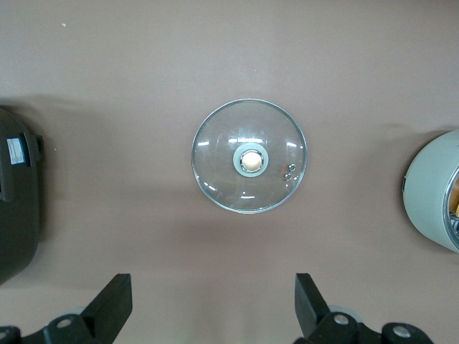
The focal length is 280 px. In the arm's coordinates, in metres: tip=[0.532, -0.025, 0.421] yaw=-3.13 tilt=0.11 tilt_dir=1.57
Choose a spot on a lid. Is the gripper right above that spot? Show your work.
Lid: at (249, 150)
Spot straight below the gripper: (227, 164)
Offset right in the picture ≈ 0.044 m
Offset up in the picture ≈ 0.030 m
Picture right, in the arm's axes = (cos(yaw), sin(yaw)) = (cos(-3.13), sin(-3.13)) = (-1.000, -0.012)
Picture up, in the arm's axes = (-sin(yaw), cos(yaw)) = (0.012, -1.000)
Move = offset right × picture right + offset up × picture up = 0.044 × (-1.000, -0.012) + 0.030 × (0.012, -1.000) = (-0.044, -0.031) m
New position = tip + move = (0.532, -0.025) + (-0.044, -0.031) = (0.488, -0.056) m
Length of the move = √((-0.044)² + (-0.031)²) = 0.054 m
Lined up (within 0.02 m)? 0.054 ≥ 0.02, so no
